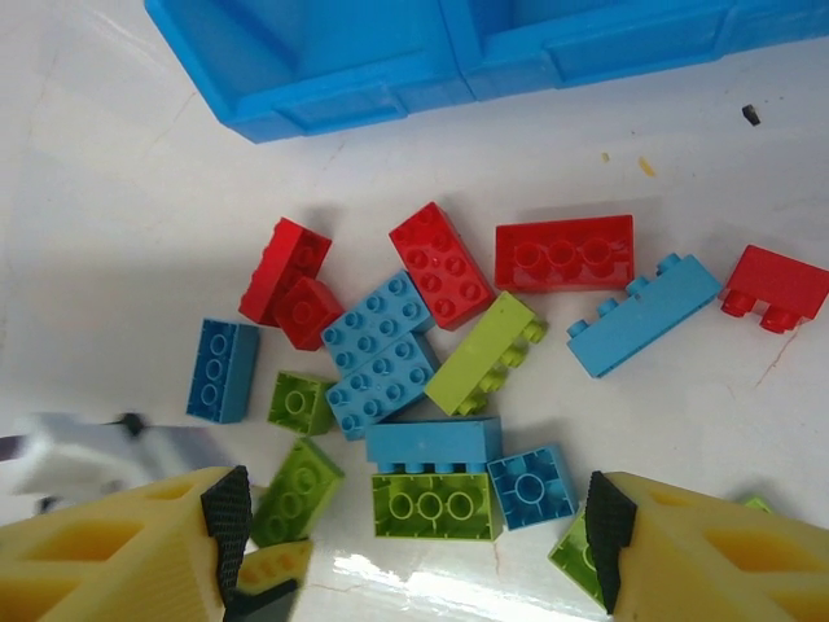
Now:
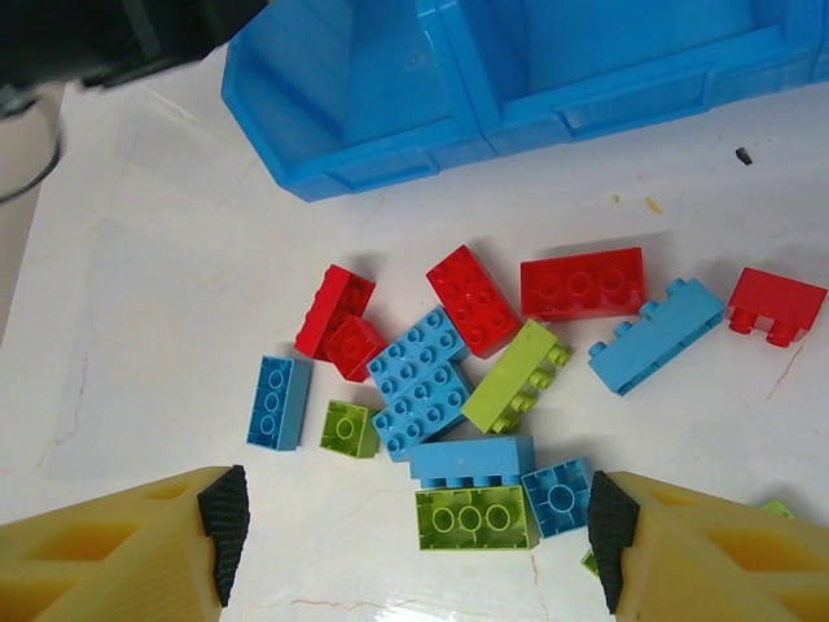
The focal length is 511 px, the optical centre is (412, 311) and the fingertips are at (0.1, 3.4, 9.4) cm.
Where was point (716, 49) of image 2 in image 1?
out of view
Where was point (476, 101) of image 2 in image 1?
[454, 31]
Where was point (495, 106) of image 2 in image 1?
[476, 40]
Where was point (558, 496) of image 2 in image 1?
[527, 486]
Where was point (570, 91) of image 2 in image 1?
[565, 25]
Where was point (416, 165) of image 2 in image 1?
[381, 105]
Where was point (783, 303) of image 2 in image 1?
[787, 288]
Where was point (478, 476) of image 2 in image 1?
[441, 462]
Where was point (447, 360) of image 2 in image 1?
[410, 332]
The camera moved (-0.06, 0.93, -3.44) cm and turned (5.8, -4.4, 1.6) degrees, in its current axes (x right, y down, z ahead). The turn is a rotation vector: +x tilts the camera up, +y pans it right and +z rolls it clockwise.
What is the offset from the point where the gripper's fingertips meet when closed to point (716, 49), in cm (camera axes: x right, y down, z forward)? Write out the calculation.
Same point in image 1: out of view, so can't triangulate
Depth ≈ 23.0 cm
Right of the camera ≈ 13.9 cm
Down from the camera ≈ -11.9 cm
From the fingertips = (right, down, depth) − fingertips = (13.9, -11.9, 23.0) − (0.1, 3.4, 9.4) = (13.8, -15.3, 13.6) cm
If I closed now, would that point be between the fingertips? no
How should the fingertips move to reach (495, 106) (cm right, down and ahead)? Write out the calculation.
Same point in image 1: (476, 40)
Lens distortion: small
Corrected for the turn = (476, 40) rotated by (-5.8, 4.4, -1.6) degrees = (506, 98)
Shift in x = 506 − 495 = 11 px
Pixels from centre = 506 − 412 = 94 px
Depth = (focal length × move right − pixels from centre × move ahead) ÷ shift = (511 × (-0.06) − 94 × (-3.44)) ÷ 11 = (-30.66 − (-323.36)) ÷ 11 = 292.7 ÷ 11 = 26.6 cm
Right of the camera = (x − centre x) × depth ÷ focal length = (495 − 412) × 26.6 ÷ 511 = 4.3 cm
Down from the camera = (y − centre y) × depth ÷ focal length = (106 − 311) × 26.6 ÷ 511 = -10.7 cm
From the fingertips = (right, down, depth) − fingertips = (4.3, -10.7, 26.6) − (0.1, 3.4, 9.4) = (4.2, -14.1, 17.2) cm
If I closed now, would that point be between the fingertips? no
